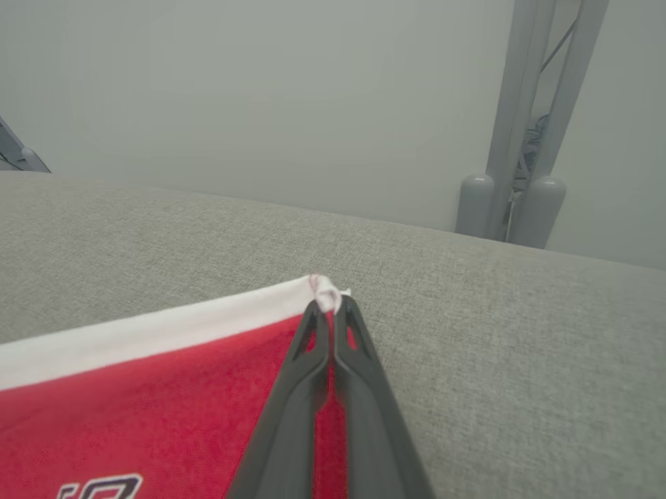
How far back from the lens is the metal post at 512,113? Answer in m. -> 0.370
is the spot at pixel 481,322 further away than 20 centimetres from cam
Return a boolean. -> false
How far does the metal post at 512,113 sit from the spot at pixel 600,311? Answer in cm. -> 30.3
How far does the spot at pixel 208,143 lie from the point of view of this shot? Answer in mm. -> 558
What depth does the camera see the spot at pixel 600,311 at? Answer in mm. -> 132
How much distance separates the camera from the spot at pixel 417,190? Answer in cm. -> 47.4
